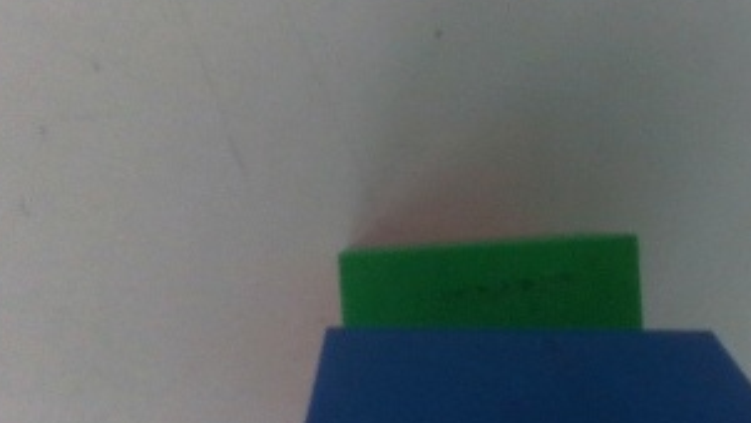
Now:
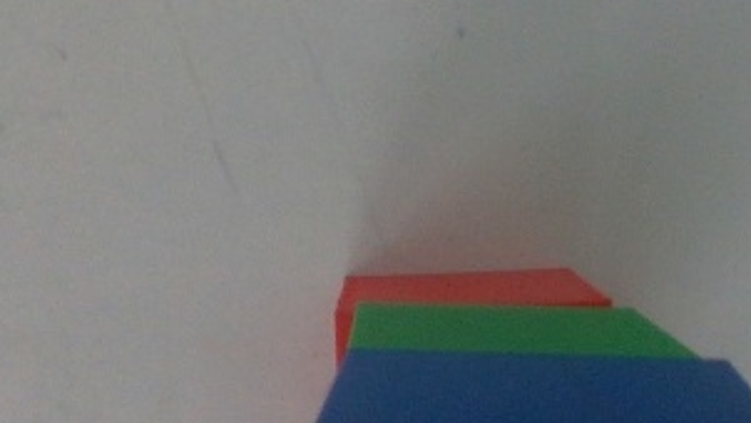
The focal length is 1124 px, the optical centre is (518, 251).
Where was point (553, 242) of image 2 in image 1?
[528, 213]
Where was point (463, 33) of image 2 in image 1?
[441, 33]
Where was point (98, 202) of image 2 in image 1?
[128, 191]
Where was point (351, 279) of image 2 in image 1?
[353, 249]
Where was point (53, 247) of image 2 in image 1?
[90, 232]
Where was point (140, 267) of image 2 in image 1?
[166, 247]
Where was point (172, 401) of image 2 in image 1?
[197, 366]
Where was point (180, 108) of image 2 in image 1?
[198, 106]
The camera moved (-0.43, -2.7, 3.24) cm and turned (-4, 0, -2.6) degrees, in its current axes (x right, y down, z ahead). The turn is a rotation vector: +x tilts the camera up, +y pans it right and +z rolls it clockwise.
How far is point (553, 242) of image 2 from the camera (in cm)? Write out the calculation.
Match in image 1: (528, 213)
Lens distortion: small
Without the rotation = (528, 213) rotated by (4, 0, 2.6) degrees = (532, 135)
Shift in y = 135 - 242 = -107 px
Pixels from centre = 135 - 251 = -116 px
Depth = (focal length × move down - pixels from centre × move ahead) / shift = (1124 × (-2.7) - (-116) × 3.24) / (-107) = (-3034.8 - (-375.84)) / (-107) = -2658.96 / (-107) = 24.9 cm
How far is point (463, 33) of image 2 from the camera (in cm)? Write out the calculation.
Match in image 1: (441, 33)
Lens distortion: small
Without the rotation = (441, 33) rotated by (4, 0, 2.6) degrees = (452, -53)
Shift in y = -53 - 33 = -86 px
Pixels from centre = -53 - 251 = -304 px
Depth = (focal length × move down - pixels from centre × move ahead) / shift = (1124 × (-2.7) - (-304) × 3.24) / (-86) = (-3034.8 - (-984.96)) / (-86) = -2049.84 / (-86) = 23.8 cm
